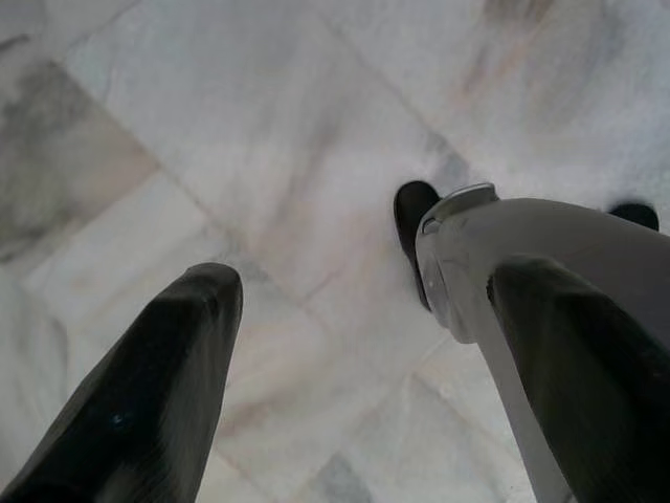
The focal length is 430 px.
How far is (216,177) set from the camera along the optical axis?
2.059 ft

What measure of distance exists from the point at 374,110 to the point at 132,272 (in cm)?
43.8

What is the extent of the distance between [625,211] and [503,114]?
213mm

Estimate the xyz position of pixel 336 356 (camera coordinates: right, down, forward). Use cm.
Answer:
(-0.4, 15.8, 64.2)

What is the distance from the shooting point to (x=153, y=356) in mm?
61

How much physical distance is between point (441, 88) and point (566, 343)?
0.580 m

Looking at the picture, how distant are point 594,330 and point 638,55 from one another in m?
0.673

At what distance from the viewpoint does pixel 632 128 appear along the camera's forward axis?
574 mm

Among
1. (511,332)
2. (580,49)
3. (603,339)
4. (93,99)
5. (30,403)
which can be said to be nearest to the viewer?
(603,339)

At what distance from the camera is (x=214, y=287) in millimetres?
85

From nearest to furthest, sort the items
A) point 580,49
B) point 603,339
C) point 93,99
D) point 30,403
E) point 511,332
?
point 603,339, point 511,332, point 580,49, point 93,99, point 30,403

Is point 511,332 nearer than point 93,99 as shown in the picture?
Yes

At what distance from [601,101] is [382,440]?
57.6 cm

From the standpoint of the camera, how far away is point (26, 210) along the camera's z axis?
661 millimetres

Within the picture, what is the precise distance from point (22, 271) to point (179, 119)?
35.5 cm

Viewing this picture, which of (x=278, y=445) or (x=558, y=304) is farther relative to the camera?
(x=278, y=445)

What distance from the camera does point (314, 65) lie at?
1.970 feet

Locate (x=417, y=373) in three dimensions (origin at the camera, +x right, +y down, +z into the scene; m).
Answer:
(0.116, 0.182, 0.635)

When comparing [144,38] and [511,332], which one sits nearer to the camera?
[511,332]

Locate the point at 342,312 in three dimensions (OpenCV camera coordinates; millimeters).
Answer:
(6, 91, 634)

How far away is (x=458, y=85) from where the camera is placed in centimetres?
58.7

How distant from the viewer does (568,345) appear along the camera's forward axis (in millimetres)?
71

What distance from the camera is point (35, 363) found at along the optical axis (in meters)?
0.693
